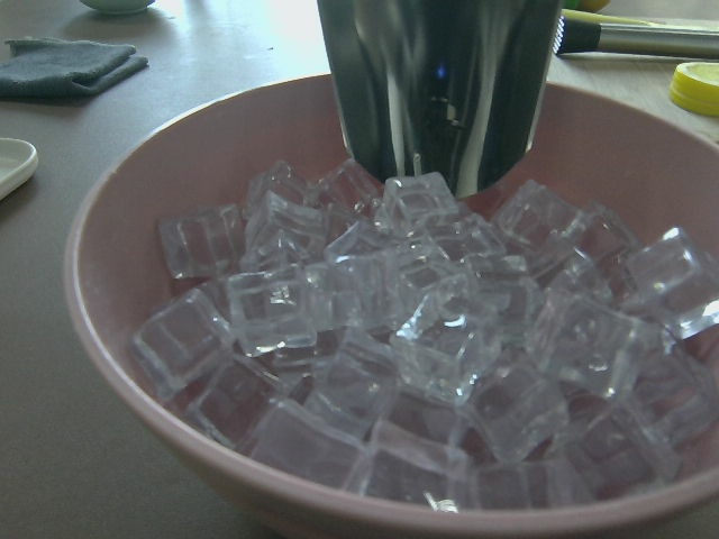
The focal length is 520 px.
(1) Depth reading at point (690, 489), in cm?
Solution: 8.2
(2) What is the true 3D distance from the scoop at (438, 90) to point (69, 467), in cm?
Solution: 19.1
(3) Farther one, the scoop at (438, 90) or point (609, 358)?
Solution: scoop at (438, 90)
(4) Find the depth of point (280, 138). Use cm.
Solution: 22.2
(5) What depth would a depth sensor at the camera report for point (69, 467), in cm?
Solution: 18.9
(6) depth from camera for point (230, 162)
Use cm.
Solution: 20.8
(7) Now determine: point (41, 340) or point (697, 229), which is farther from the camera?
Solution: point (41, 340)
